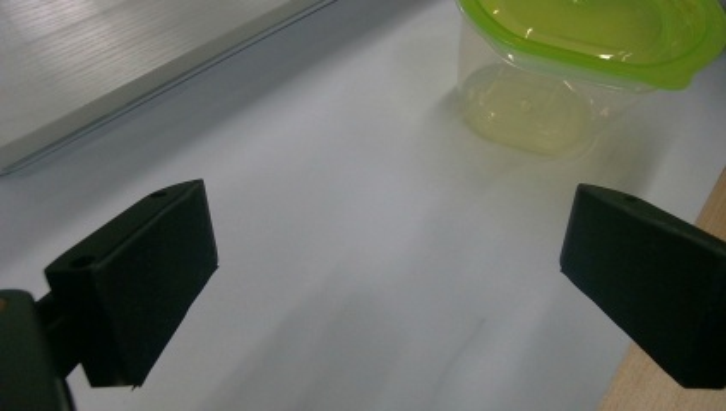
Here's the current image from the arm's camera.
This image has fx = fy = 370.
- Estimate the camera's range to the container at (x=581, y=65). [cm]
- Somewhere near 13.1 cm.
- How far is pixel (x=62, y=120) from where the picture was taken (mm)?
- About 168 mm.
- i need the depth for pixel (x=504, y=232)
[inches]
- The depth is 6.4 in.
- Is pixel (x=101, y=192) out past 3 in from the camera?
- Yes.
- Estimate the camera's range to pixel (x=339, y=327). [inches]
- Approximately 5.4 in.
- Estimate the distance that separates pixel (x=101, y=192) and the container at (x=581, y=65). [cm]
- That's roughly 20.1 cm.
